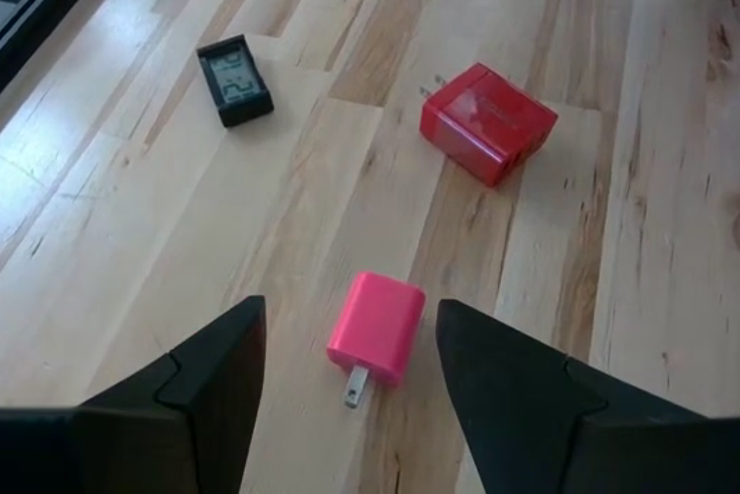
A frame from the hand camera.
Q: Is the claim 'the red block at pixel [488, 121] is not on the right side of the photo' correct?
1) no
2) yes
A: 1) no
Q: Zoomed in at the bottom of this image and scrolling up, which of the red block at pixel [488, 121] or the pink charger comes into view first?
1) the pink charger
2) the red block
A: 1) the pink charger
